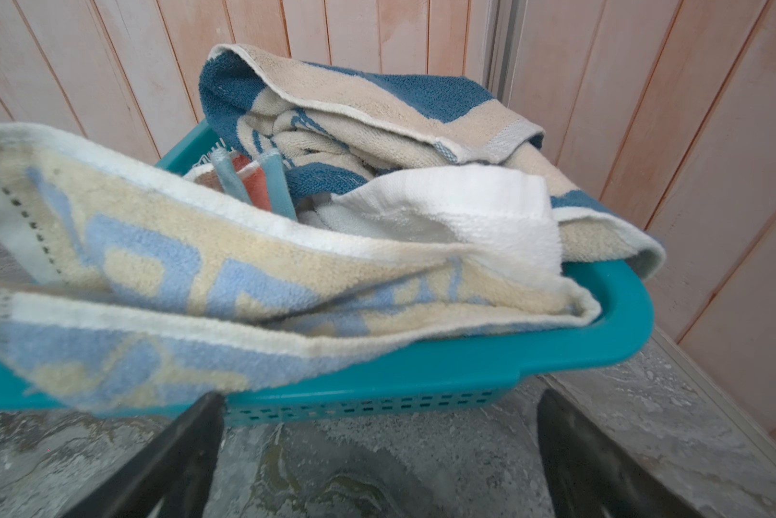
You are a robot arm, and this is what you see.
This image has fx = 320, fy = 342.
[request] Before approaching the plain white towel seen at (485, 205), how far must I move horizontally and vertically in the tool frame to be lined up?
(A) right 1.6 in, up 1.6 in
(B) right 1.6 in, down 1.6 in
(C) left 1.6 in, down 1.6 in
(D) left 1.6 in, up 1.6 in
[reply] A
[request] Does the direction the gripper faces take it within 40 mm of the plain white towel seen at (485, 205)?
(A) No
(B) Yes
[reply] A
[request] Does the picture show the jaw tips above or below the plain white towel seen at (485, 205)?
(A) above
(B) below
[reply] B
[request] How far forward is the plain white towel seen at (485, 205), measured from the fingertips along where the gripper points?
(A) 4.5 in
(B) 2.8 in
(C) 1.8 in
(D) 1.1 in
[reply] C
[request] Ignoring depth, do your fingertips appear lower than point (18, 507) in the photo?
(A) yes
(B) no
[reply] B
